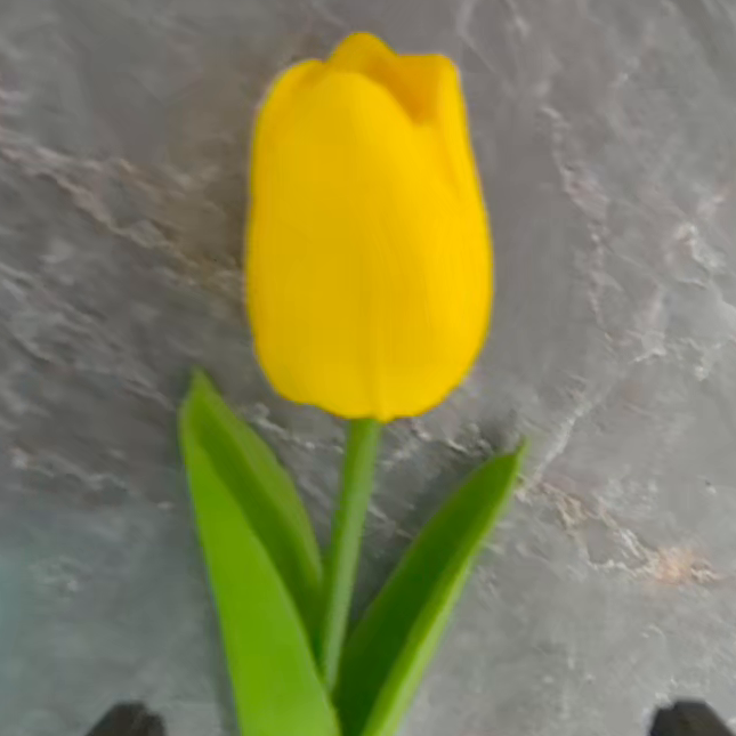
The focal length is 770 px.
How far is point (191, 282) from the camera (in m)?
0.11
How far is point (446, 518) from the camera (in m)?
0.15
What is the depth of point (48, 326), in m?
0.10
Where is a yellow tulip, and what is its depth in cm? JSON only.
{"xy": [366, 201], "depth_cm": 8.9}
